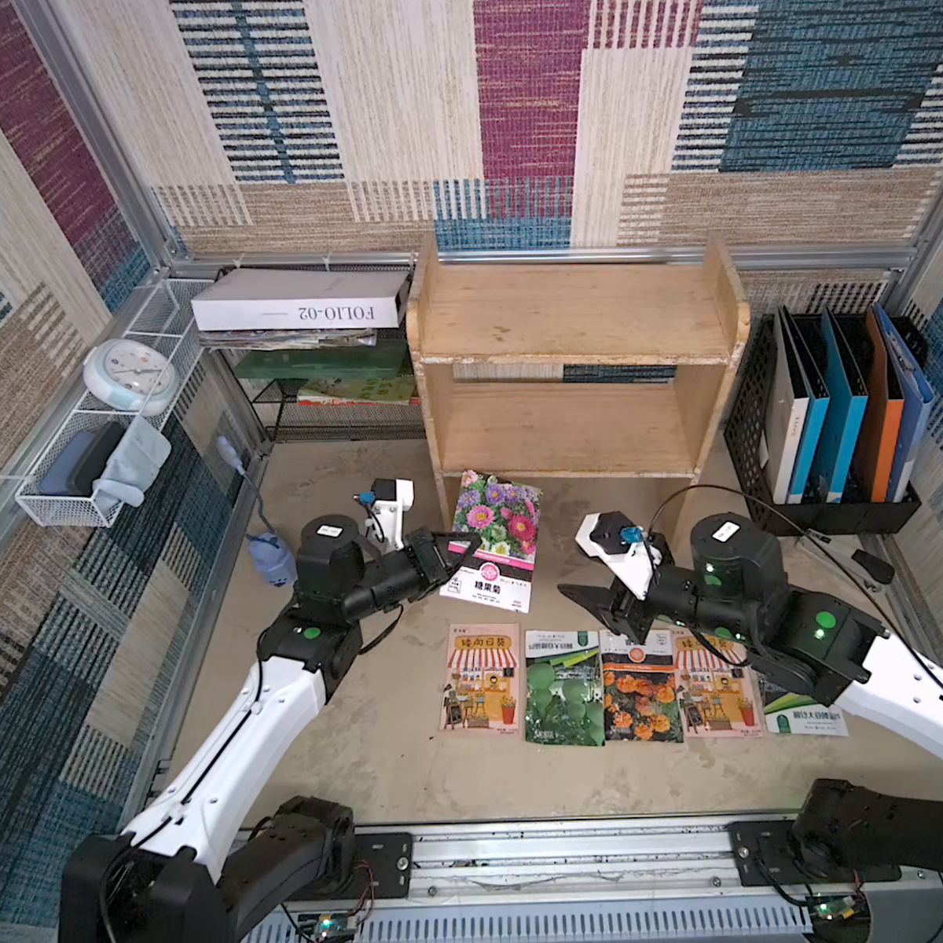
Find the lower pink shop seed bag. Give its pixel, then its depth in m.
(481, 690), 0.892 m
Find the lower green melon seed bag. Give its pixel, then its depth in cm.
(565, 706), 87.4 cm
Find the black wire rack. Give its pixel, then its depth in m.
(357, 383), 1.039 m
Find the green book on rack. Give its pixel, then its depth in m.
(328, 372), 0.953 m
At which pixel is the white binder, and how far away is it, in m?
(787, 421), 0.873 m
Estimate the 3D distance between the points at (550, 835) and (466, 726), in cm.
18.1
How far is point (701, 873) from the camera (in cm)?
74.6
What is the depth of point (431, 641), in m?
0.945
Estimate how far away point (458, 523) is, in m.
0.747
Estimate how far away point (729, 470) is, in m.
1.177
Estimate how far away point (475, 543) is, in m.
0.743
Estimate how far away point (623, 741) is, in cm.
84.3
